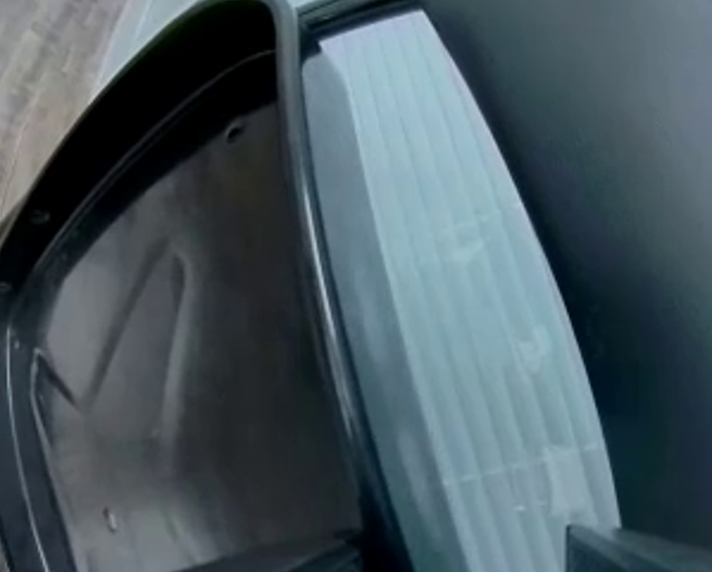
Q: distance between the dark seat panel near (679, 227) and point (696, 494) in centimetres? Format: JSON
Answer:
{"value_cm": 19.6}
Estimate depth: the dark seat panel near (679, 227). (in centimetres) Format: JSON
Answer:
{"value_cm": 19.1}
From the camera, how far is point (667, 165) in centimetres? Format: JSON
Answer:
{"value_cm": 20.6}
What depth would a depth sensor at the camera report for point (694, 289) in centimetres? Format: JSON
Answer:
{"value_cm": 17.7}
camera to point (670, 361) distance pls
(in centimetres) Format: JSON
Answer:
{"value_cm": 17.3}
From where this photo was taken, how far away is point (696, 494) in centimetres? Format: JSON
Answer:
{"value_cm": 13.7}
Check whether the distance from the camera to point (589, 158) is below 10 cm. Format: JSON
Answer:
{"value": false}
